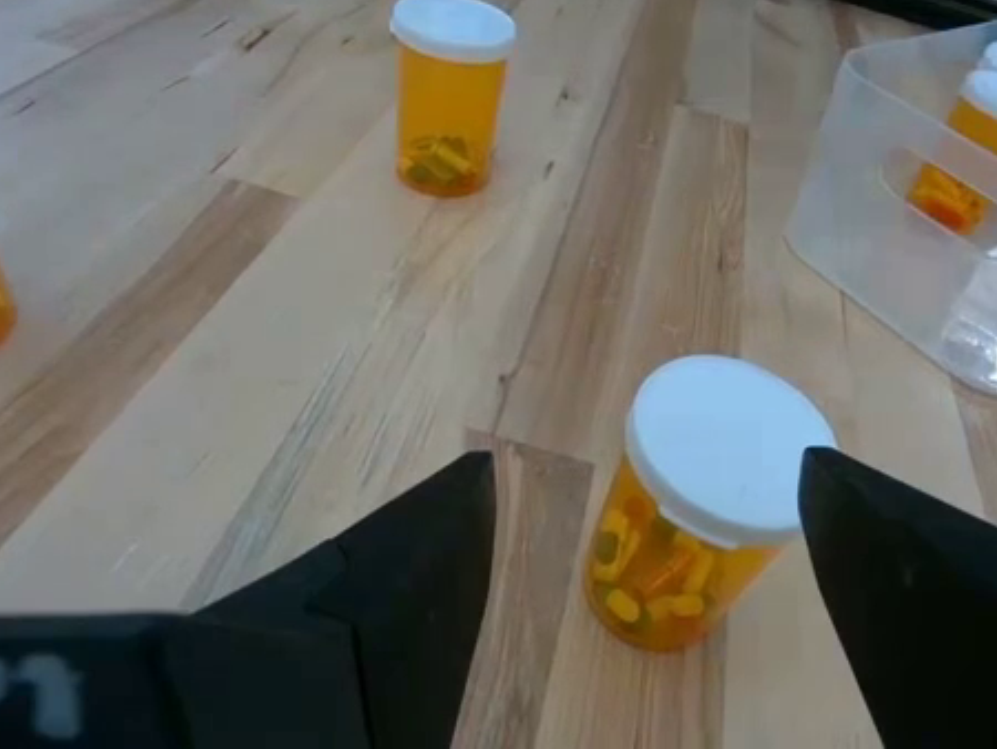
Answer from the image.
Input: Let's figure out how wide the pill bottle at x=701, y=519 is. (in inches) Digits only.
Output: 1.5
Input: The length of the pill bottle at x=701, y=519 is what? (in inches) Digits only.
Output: 3.0
